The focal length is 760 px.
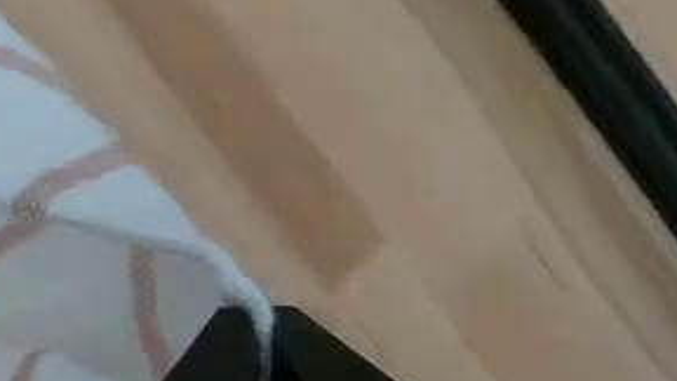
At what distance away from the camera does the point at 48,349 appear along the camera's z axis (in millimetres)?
223

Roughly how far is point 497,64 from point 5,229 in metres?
0.209

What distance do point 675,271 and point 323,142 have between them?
165 millimetres

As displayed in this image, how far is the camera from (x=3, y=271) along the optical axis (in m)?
0.220

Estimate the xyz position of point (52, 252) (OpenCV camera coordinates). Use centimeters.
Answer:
(-8.8, 1.9, 22.3)

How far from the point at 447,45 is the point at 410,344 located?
12.1cm

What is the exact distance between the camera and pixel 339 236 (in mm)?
296

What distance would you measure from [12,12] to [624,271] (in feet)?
0.872

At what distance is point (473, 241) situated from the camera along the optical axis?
0.317 m

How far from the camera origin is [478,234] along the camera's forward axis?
318 mm

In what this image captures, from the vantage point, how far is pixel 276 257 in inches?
11.21

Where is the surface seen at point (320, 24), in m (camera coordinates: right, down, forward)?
(-0.008, -0.065, 0.303)

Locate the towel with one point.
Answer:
(240, 290)

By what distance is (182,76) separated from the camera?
0.917 feet

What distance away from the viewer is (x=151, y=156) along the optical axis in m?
0.272
